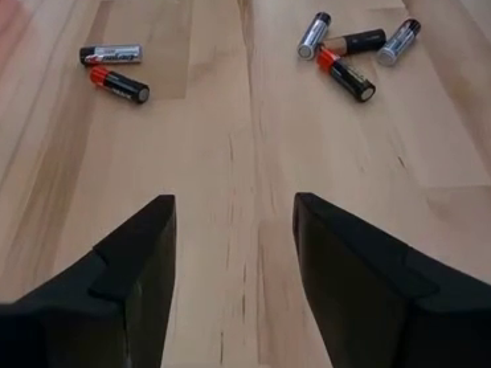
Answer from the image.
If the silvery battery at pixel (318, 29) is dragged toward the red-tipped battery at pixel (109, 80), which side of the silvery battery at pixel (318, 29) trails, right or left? right
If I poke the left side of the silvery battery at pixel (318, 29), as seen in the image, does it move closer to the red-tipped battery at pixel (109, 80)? no
